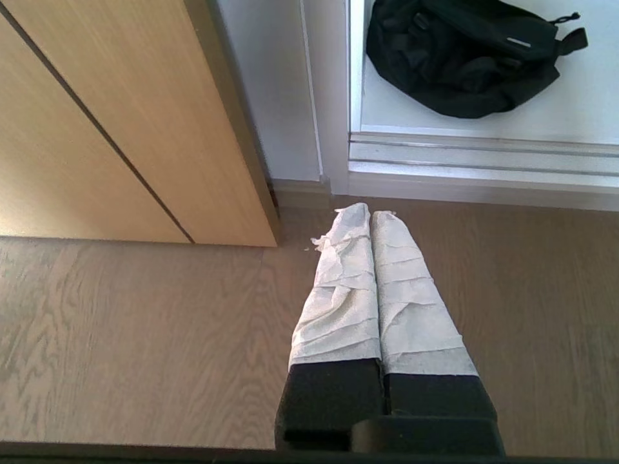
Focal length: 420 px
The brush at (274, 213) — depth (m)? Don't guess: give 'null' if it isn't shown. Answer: null
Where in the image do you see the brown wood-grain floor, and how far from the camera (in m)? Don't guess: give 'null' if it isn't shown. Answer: (107, 348), 0.727 m
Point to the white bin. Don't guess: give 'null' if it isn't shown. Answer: null
